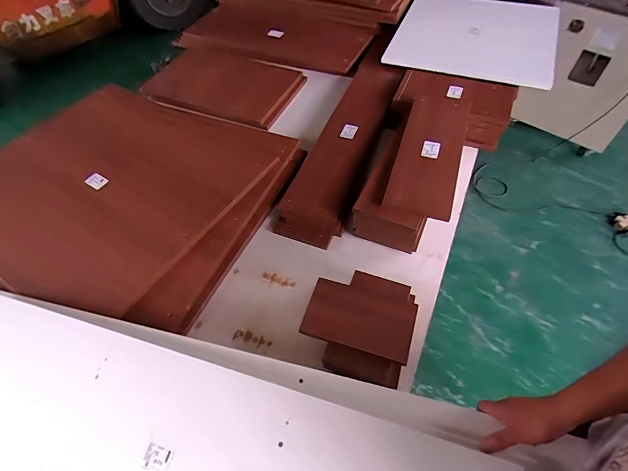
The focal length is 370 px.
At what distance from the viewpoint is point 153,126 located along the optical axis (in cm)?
117.5

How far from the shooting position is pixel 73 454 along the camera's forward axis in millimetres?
614

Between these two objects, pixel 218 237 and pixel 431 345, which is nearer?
pixel 218 237

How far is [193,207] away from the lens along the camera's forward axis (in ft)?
3.28

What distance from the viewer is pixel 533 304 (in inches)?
66.94

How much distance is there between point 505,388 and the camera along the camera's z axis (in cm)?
144.5

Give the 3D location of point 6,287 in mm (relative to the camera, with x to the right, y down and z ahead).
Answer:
(-748, 126, 900)

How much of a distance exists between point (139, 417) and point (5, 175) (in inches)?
36.01

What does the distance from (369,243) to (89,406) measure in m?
0.70

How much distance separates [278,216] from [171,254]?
11.58 inches

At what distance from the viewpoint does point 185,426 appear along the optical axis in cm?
61.5

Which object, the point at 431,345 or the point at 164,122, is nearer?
the point at 164,122

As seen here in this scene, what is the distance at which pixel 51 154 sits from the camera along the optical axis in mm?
1131

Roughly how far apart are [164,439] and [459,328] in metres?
1.30

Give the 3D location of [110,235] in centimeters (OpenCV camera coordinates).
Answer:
(-53.4, -0.1, 97.2)

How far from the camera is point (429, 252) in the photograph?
38.44 inches

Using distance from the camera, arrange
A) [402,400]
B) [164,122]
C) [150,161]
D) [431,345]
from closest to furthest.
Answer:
[402,400] < [150,161] < [164,122] < [431,345]

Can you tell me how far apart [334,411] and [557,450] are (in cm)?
35.7

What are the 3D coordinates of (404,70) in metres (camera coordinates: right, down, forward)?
(0.325, -0.594, 1.336)

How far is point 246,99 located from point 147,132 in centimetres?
65.9

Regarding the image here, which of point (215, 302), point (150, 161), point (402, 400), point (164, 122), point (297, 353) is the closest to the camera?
point (402, 400)

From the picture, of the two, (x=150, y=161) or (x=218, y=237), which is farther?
(x=150, y=161)

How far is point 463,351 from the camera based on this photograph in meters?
1.52
